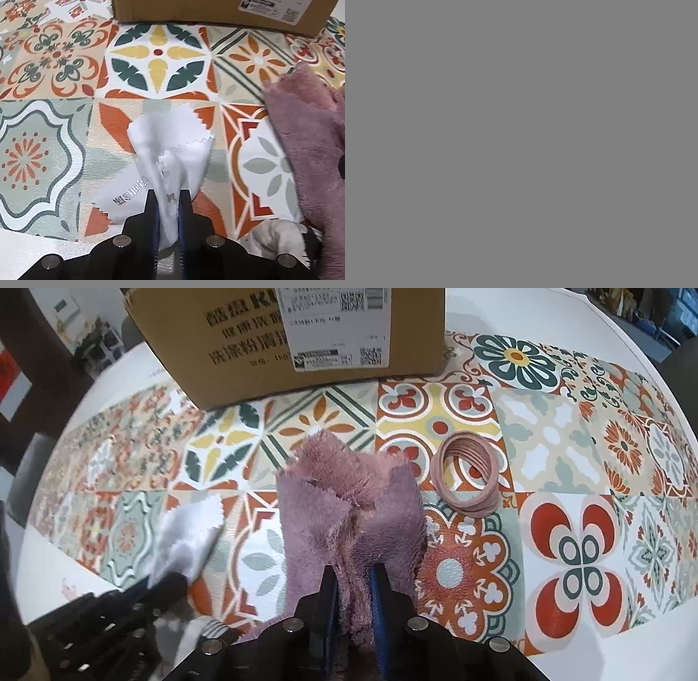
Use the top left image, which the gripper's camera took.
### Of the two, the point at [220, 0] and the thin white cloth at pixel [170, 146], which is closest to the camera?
thin white cloth at pixel [170, 146]

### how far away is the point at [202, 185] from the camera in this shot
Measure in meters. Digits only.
0.138

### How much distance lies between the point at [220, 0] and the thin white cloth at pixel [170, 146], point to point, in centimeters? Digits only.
14.0

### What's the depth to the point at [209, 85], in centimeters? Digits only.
17.2

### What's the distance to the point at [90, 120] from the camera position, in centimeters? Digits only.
15.1

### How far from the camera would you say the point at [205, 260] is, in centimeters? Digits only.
7.3

